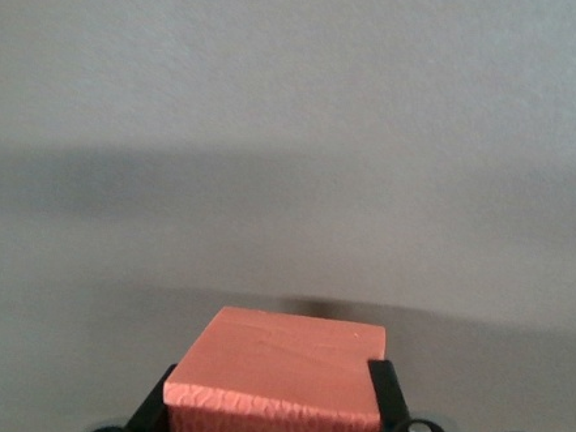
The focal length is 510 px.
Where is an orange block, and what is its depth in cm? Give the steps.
Pixel: (272, 403)
Endpoints: (169, 407), (377, 412)
Size in pixels = √((377 − 169)² + (412 − 407)²) = 208 px
True size ≈ 5.1 cm
Depth = focal length × true size / size in pixels = 510 × 5.1 / 208 = 12.5 cm
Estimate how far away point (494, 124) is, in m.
0.196
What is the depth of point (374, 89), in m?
0.201
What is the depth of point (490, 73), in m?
0.193
